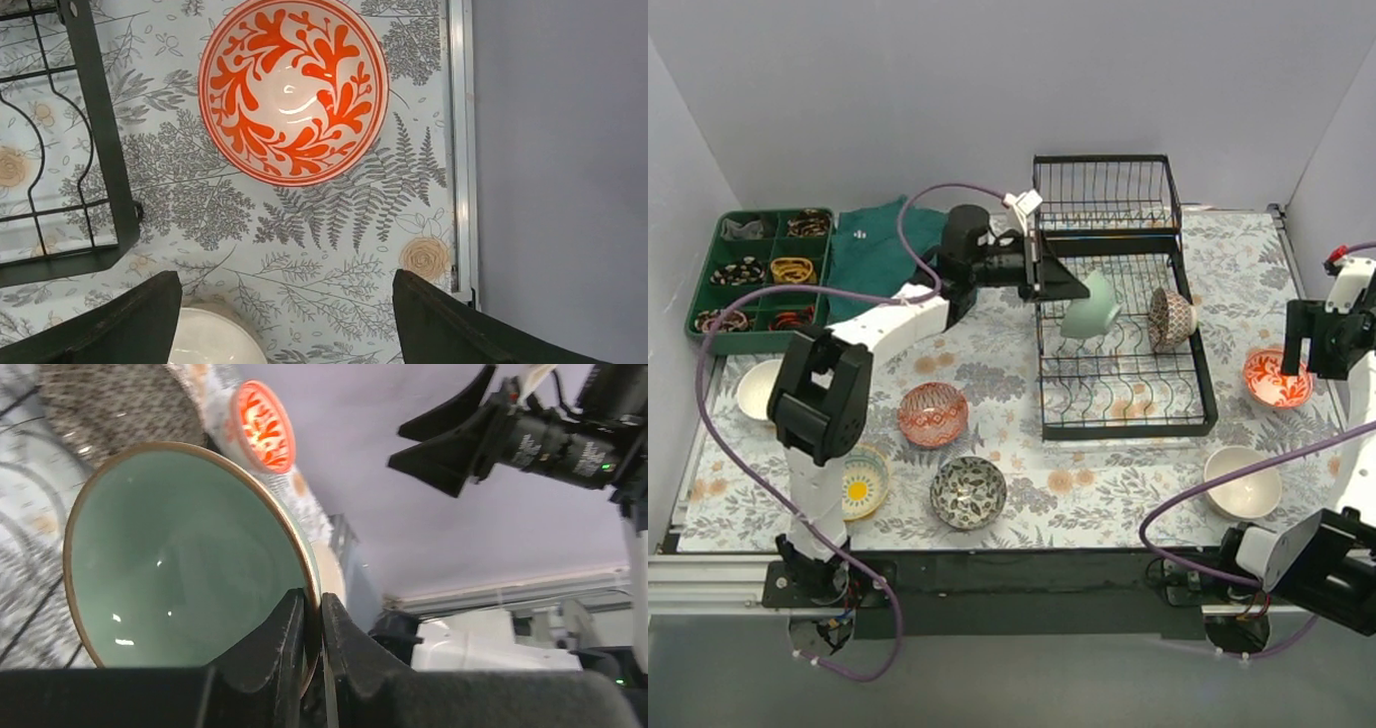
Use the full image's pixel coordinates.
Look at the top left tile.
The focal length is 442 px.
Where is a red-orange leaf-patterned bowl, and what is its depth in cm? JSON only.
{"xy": [294, 86], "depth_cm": 30.6}
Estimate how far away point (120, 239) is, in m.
0.274
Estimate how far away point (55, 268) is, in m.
0.296
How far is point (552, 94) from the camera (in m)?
0.267
